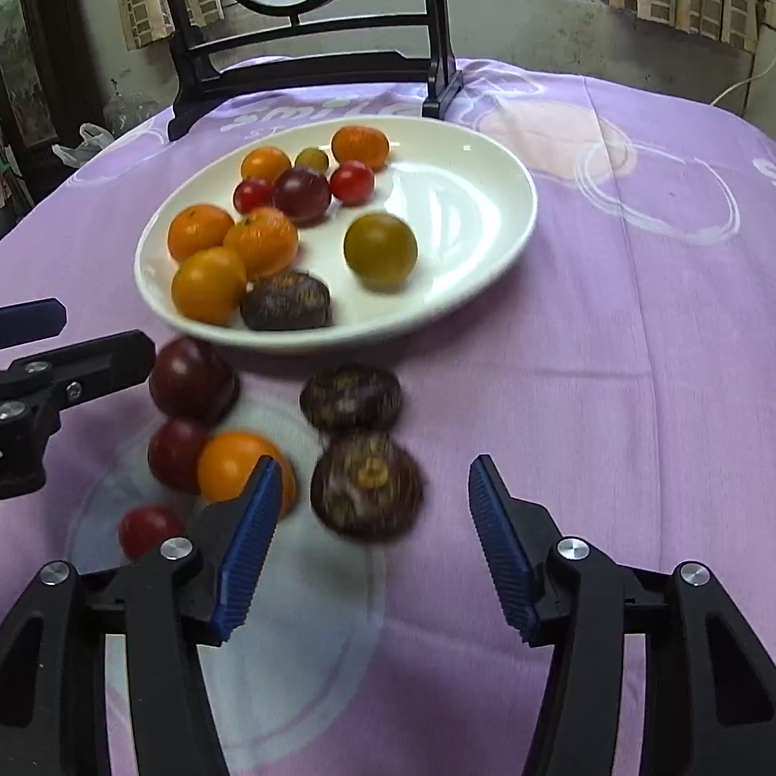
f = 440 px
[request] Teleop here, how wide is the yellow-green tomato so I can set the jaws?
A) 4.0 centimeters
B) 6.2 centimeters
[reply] A) 4.0 centimeters
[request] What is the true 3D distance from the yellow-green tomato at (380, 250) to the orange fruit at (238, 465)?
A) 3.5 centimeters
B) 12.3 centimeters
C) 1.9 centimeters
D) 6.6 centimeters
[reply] B) 12.3 centimeters
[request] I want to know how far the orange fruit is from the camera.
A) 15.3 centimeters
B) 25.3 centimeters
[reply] A) 15.3 centimeters
